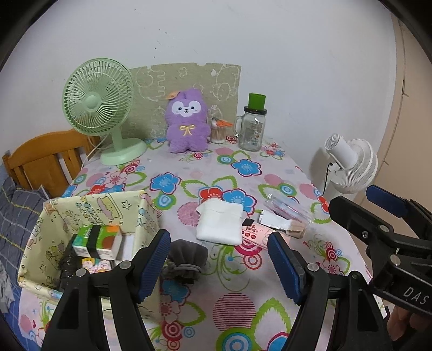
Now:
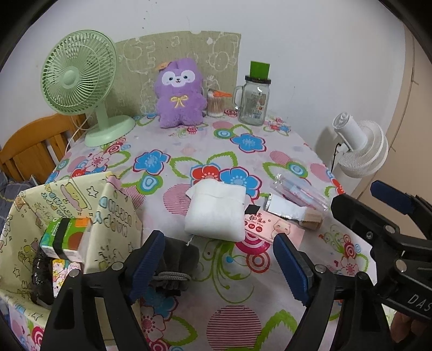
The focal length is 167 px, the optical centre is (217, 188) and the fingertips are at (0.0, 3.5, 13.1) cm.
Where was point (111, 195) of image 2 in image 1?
[146, 208]
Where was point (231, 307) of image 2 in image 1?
[231, 294]
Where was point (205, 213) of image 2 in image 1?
[211, 224]
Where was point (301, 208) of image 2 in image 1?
[288, 220]
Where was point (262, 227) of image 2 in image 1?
[256, 235]
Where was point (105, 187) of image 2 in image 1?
[141, 202]
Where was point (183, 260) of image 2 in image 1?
[196, 256]
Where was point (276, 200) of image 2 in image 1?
[267, 214]
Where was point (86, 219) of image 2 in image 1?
[116, 226]
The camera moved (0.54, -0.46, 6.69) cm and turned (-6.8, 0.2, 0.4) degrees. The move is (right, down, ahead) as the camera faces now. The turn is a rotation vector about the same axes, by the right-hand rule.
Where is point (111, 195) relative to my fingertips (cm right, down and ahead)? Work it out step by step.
Match in image 1: (146, 208)
Lens distortion: too large to triangulate
Depth by eye ~ 12.5 cm
Right of the camera ~ -9.3 cm
Down from the camera ~ 0.6 cm
From the fingertips = (right, down, depth) - fingertips = (-9.3, 0.6, 12.5) - (0.0, 3.5, 13.1) = (-9.3, -2.9, -0.6) cm
Between the fingers? no
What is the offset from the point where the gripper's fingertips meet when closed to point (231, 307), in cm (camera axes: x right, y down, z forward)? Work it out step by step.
Match in image 1: (231, 294)
Lens distortion: too large to triangulate
Depth by eye ~ 14.2 cm
Right of the camera ~ 1.4 cm
Down from the camera ~ 12.5 cm
From the fingertips = (right, down, depth) - fingertips = (1.4, 12.5, 14.2) - (0.0, 3.5, 13.1) = (1.4, 9.0, 1.1) cm
Between the fingers? no
